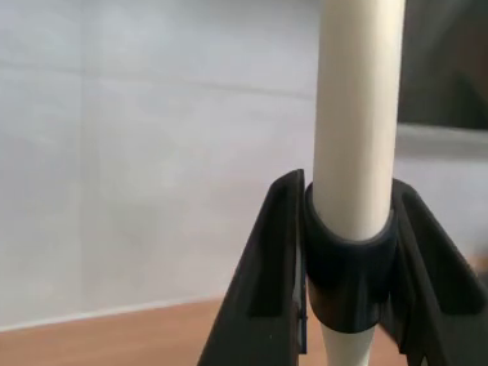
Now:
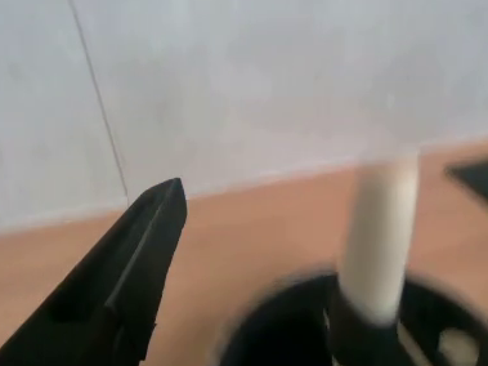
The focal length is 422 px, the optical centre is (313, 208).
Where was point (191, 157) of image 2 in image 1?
[146, 276]
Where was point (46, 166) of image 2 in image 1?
[14, 281]
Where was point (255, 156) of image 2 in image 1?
[201, 276]
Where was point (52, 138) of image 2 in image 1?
[27, 257]
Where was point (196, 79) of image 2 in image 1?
[166, 217]
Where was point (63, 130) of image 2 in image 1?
[40, 252]
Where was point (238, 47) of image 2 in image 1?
[205, 195]
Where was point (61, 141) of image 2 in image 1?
[34, 260]
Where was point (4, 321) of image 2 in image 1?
out of view
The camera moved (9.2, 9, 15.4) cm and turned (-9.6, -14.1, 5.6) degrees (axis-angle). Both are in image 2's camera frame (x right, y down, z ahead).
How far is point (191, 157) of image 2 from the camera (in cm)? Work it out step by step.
Match in image 1: (146, 276)
Lens distortion: small
Without the rotation = (146, 276) rotated by (9.6, 14.1, -5.6) degrees = (262, 212)
Parallax in x = 262 − 191 = 71 px
Pixels from centre = 262 − 313 = -51 px
Depth = (focal length × move right − pixels from centre × move ahead) ÷ parallax = (422 × 9.2 − (-51) × 15.4) ÷ 71 = (3882.4 − (-785.4)) ÷ 71 = 4667.8 ÷ 71 = 65.7 cm
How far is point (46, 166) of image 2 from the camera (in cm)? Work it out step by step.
Match in image 1: (14, 281)
Lens distortion: too large to triangulate
Depth by eye ≈ 58.3 cm
